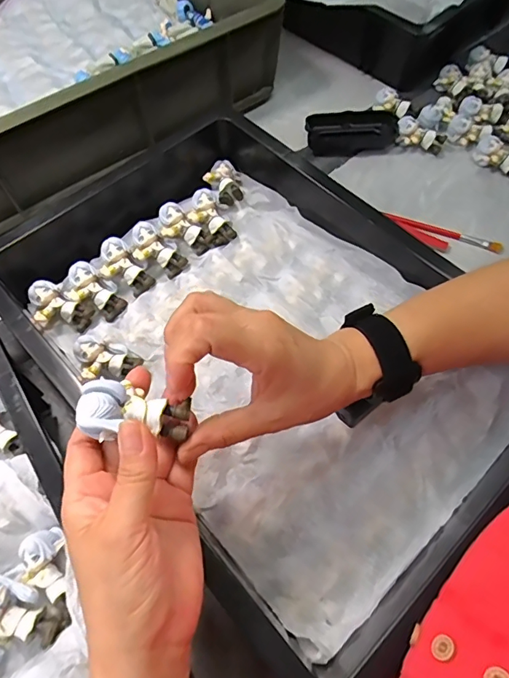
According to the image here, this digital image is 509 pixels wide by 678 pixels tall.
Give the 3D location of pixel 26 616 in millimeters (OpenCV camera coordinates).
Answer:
(-156, 189, 309)

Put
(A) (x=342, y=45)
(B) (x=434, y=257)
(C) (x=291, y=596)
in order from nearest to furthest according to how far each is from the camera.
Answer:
(C) (x=291, y=596) < (B) (x=434, y=257) < (A) (x=342, y=45)

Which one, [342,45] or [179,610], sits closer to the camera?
[179,610]

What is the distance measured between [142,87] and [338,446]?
1.427 ft

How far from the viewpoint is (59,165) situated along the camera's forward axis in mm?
522

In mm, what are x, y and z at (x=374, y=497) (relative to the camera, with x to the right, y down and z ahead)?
(94, 124, 357)

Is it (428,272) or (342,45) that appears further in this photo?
(342,45)

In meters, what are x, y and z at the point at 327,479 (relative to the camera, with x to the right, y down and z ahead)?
(0.058, 0.112, 0.361)

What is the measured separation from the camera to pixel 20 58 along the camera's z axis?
1.997ft

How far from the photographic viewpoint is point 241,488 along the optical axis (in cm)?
36.0

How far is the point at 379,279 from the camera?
450 mm

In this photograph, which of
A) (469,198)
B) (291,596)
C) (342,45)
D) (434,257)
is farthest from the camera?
(342,45)

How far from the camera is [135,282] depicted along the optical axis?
45.3 centimetres

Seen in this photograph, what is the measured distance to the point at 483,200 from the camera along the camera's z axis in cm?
52.5

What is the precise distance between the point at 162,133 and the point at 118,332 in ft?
0.907

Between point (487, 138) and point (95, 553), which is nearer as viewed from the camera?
point (95, 553)

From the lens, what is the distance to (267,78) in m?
0.607

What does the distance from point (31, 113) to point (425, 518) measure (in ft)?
1.680

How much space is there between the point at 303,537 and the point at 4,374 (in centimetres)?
25.8

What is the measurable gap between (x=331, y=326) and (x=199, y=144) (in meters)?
0.266

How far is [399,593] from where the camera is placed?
325mm

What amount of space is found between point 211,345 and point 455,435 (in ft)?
0.817

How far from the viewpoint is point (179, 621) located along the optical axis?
0.217m
